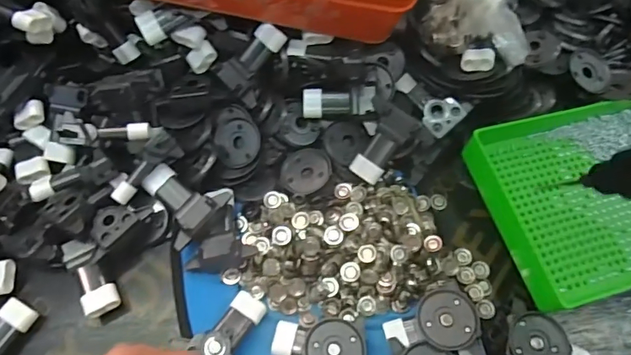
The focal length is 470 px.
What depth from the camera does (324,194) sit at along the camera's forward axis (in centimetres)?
40.8

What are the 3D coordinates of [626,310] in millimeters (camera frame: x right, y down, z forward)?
(248, 106, 386)

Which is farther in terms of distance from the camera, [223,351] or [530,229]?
[530,229]

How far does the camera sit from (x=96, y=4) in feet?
1.258

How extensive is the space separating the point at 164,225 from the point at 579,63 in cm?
38.7

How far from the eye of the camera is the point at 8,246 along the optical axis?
37.5 cm

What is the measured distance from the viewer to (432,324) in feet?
1.126

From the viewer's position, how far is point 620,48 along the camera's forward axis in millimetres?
437

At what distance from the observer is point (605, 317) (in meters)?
0.384

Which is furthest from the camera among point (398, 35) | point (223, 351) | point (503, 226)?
point (398, 35)

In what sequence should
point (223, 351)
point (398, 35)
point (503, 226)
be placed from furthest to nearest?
point (398, 35) > point (503, 226) > point (223, 351)

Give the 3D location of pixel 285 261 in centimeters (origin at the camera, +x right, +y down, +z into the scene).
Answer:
(-2.4, 6.7, 37.9)

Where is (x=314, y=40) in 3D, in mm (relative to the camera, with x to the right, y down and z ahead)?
(-1, -115, 400)

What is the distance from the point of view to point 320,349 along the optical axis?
0.336 meters

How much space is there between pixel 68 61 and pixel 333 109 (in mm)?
237

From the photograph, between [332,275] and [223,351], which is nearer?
[223,351]

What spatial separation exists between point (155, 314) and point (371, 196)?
195 millimetres

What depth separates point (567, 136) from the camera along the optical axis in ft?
1.393

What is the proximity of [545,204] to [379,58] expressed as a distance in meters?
0.186

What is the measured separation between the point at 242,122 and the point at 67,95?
0.149 metres

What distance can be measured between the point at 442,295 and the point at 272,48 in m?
0.233

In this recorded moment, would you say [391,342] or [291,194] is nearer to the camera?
[391,342]

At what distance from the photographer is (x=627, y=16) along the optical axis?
0.447 metres
